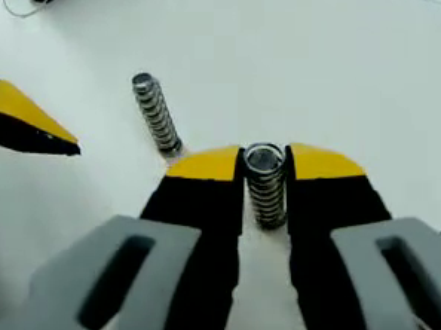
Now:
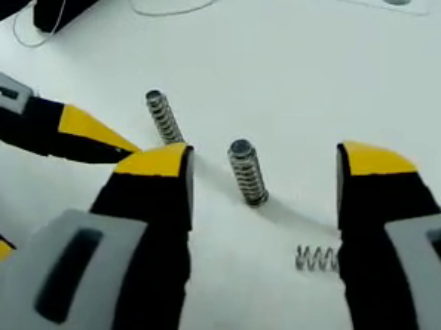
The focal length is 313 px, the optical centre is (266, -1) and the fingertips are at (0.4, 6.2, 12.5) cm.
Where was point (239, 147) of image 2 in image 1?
[261, 161]
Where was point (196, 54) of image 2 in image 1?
[202, 32]
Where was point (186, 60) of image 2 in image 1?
[189, 38]
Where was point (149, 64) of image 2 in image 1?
[146, 41]
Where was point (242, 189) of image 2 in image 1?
[257, 210]
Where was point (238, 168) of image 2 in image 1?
[255, 186]
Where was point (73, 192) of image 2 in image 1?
[31, 187]
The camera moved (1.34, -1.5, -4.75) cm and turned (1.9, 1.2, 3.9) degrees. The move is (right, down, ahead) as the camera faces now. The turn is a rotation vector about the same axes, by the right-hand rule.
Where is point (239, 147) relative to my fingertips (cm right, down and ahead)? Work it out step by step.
Match in image 1: (261, 161)
Lens distortion: too large to triangulate
Estimated depth ≈ 15.1 cm
Right of the camera ≈ -1.4 cm
Down from the camera ≈ 7.8 cm
From the fingertips = (right, down, depth) − fingertips = (-1.4, 7.8, 15.1) − (0.4, 6.2, 12.5) = (-1.8, 1.6, 2.6) cm
If I closed now, would that point be between the fingertips? no
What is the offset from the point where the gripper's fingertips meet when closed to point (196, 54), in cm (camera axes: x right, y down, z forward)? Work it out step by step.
Match in image 1: (202, 32)
Lens distortion: small
With the camera's turn undone = (202, 32) rotated by (-1.9, -1.2, -3.9) degrees = (198, 47)
Shift in y = 47 − 54 = -7 px, too small to triangulate
Estimated depth ≈ 34.2 cm
Right of the camera ≈ -7.9 cm
Down from the camera ≈ 6.2 cm
From the fingertips = (right, down, depth) − fingertips = (-7.9, 6.2, 34.2) − (0.4, 6.2, 12.5) = (-8.3, 0.0, 21.7) cm
If I closed now, would that point be between the fingertips? no
